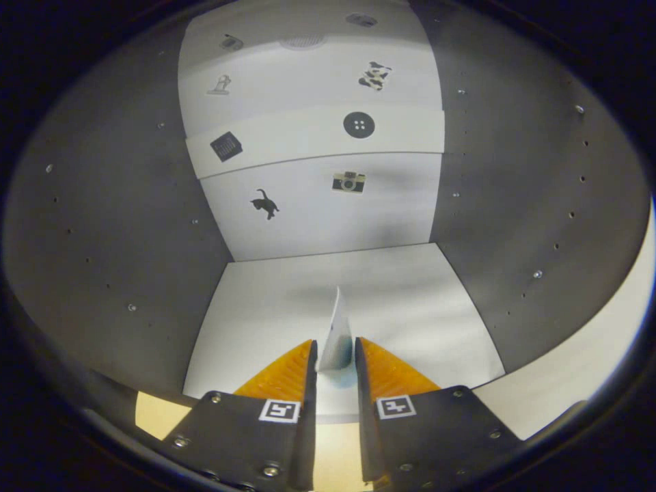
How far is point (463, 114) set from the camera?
0.186m

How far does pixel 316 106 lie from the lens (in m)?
0.233

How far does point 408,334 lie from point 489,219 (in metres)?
0.166

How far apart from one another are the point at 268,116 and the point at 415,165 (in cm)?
21.5

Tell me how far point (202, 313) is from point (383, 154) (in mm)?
342

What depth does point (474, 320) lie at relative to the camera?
0.201 m

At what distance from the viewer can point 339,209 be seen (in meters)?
0.325

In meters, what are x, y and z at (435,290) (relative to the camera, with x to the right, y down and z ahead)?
(0.134, 0.062, 0.253)

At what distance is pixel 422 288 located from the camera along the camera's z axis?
0.849 feet

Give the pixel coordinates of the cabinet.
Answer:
(330,301)

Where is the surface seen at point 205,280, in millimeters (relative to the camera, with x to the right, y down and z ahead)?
(-169, 53, 273)

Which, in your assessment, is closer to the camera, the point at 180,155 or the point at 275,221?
the point at 180,155

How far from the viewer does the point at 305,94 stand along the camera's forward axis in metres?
0.221

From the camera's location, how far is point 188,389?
0.507 feet

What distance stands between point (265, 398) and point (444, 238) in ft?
1.051

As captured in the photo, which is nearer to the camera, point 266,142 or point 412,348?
point 412,348

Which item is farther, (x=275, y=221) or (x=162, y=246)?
(x=275, y=221)

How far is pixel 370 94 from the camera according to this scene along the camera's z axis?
0.730 feet
